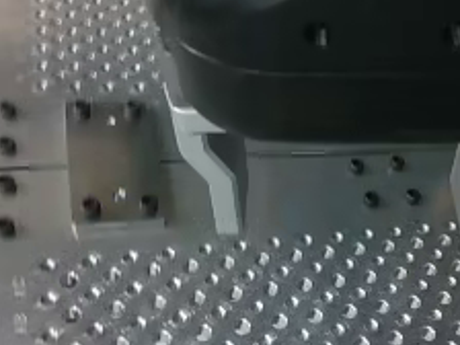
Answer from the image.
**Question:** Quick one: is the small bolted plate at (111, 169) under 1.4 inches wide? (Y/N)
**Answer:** N

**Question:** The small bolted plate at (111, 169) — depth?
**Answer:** 0.365 metres

